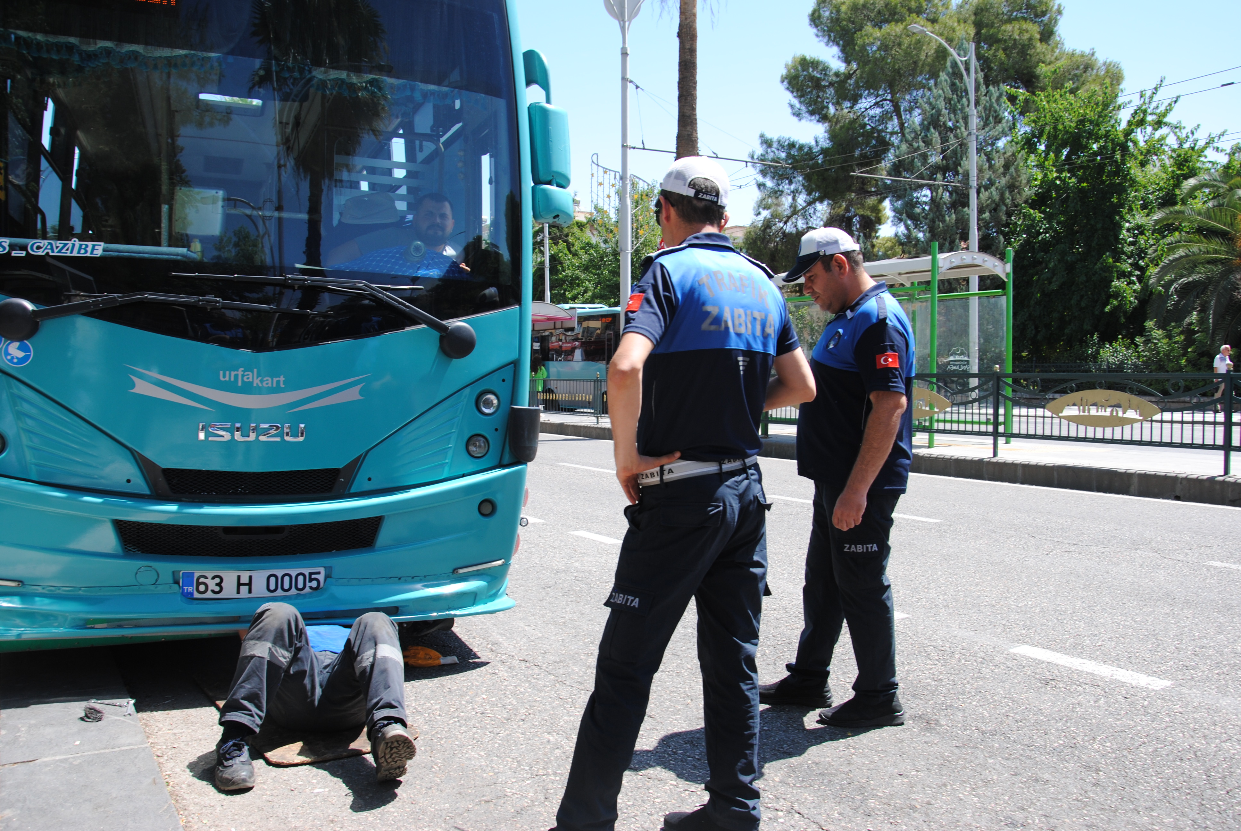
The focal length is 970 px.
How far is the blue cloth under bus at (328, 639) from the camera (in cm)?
370.1
